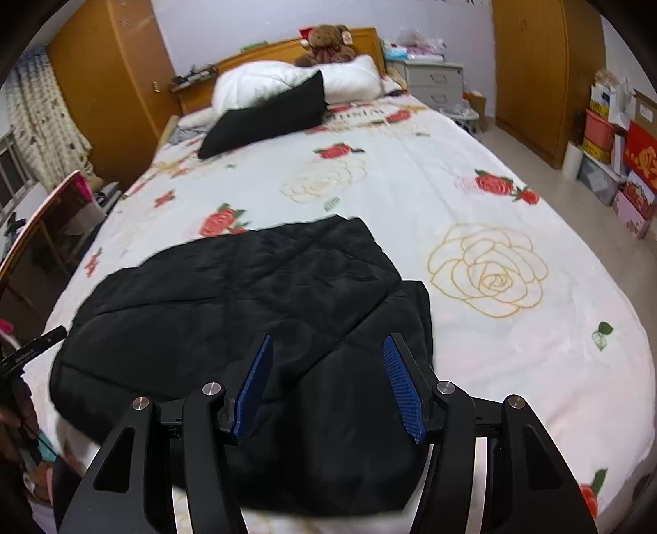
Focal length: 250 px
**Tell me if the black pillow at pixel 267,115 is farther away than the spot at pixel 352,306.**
Yes.

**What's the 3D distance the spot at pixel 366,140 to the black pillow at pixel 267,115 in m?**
0.404 m.

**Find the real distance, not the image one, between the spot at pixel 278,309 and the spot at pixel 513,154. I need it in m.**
1.854 m.

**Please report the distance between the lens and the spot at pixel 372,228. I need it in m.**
0.384 m.

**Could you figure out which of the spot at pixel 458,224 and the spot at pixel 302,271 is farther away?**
The spot at pixel 458,224.

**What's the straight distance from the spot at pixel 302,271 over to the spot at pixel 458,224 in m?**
0.288 m.

